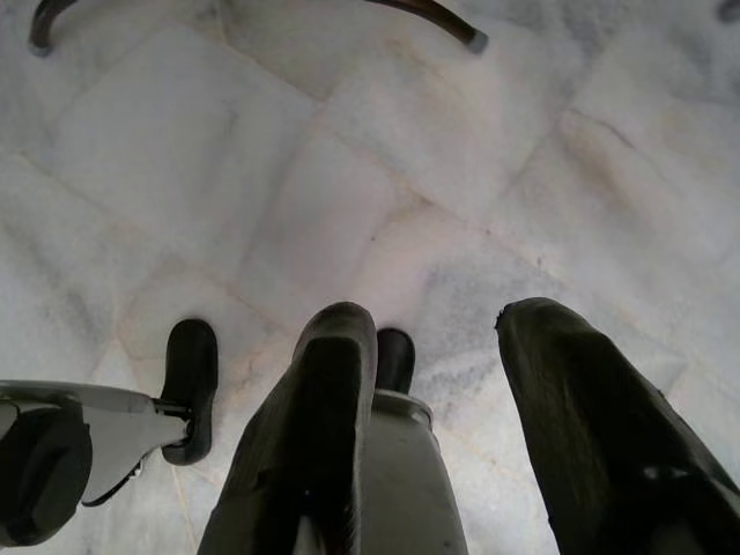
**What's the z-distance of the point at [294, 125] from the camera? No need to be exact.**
66 cm.

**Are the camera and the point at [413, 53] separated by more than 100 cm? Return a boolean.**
False

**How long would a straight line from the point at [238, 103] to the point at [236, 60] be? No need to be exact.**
Just about 6 cm.

